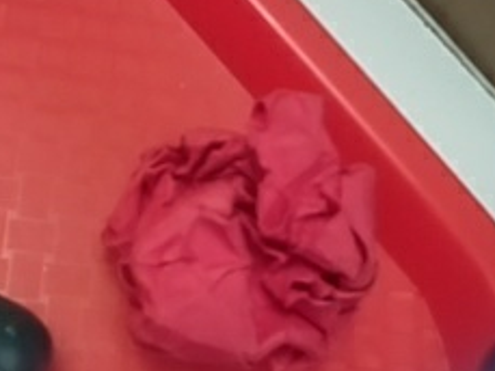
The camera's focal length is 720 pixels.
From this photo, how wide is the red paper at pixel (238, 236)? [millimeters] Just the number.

48

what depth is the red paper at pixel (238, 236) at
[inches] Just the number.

5.0

